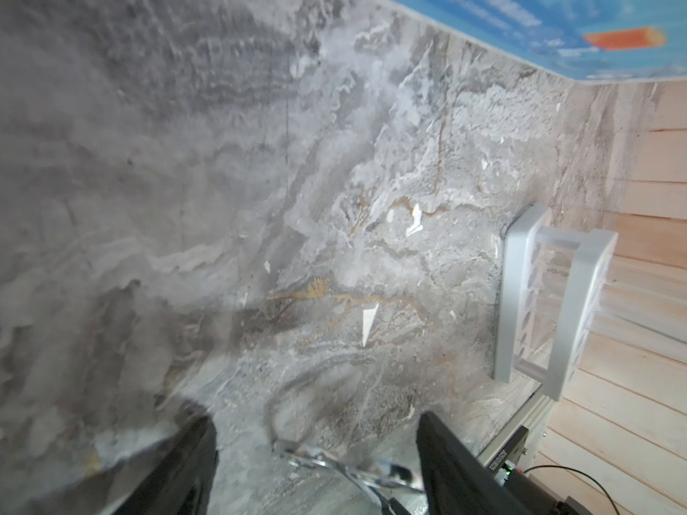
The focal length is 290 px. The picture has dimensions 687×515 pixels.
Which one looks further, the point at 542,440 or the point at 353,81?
the point at 542,440

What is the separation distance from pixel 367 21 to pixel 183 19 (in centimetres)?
5.7

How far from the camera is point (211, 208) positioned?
74 millimetres

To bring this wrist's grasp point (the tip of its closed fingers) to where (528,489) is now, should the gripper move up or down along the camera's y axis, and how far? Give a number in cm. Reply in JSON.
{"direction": "down", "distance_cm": 21.5}

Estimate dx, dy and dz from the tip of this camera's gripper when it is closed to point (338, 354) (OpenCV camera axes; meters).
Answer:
(0.007, -0.013, 0.034)

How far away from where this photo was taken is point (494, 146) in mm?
169

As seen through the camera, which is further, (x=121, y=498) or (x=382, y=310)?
(x=382, y=310)

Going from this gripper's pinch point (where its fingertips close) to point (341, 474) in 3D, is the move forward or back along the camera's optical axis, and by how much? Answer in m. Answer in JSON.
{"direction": "forward", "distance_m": 0.057}

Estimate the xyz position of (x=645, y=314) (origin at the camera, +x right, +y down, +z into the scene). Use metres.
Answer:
(0.499, 0.089, 0.531)

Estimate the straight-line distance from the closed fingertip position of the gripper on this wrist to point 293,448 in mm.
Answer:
40

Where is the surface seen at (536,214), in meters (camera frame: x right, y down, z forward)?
(0.134, -0.028, 0.219)

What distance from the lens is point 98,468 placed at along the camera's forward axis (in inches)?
2.78

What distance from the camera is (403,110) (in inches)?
4.47

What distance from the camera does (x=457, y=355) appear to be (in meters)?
0.216

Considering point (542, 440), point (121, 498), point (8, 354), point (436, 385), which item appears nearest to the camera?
point (8, 354)

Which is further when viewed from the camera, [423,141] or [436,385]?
[436,385]

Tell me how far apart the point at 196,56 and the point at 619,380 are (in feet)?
2.511

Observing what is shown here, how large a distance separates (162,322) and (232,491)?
0.075 metres

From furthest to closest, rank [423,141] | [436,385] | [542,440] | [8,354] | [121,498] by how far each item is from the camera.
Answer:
[542,440]
[436,385]
[423,141]
[121,498]
[8,354]

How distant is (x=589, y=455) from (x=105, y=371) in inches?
32.74

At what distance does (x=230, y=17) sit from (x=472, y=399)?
0.300m

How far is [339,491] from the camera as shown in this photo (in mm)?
158

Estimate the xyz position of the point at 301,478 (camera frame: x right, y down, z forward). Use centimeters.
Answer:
(-2.0, 9.7, 13.2)

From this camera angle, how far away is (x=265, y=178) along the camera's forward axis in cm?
8.3

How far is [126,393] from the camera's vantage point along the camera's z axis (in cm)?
7.1

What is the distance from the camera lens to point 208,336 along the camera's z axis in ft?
0.273

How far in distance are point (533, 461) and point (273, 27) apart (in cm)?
88.6
